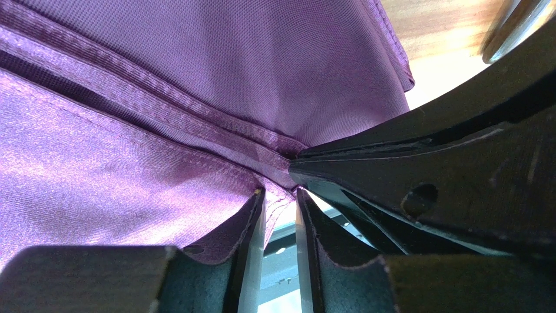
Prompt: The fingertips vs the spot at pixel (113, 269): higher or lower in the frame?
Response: higher

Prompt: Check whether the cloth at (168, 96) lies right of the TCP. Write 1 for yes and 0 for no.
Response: 0

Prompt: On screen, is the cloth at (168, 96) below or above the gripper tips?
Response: above

